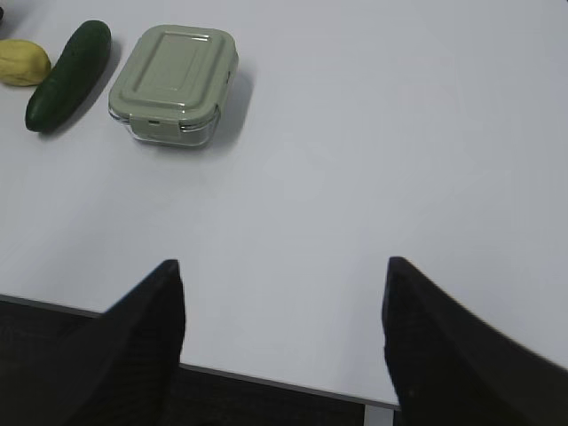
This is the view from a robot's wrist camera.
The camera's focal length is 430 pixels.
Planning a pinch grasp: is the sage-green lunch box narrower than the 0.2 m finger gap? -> yes
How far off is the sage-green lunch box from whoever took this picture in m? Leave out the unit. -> 0.411
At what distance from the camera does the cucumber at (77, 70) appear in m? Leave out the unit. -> 0.460
